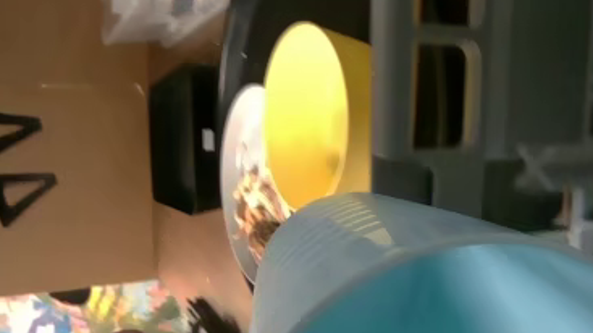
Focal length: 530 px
* **point (x=194, y=147) distance from lens:** 0.61 metres.
* **camera range to point (x=16, y=112):** 0.95 metres.
* **estimated depth of point (x=109, y=188):** 1.03 metres.
* **range point (x=50, y=324) to point (x=227, y=126):** 2.38 metres.
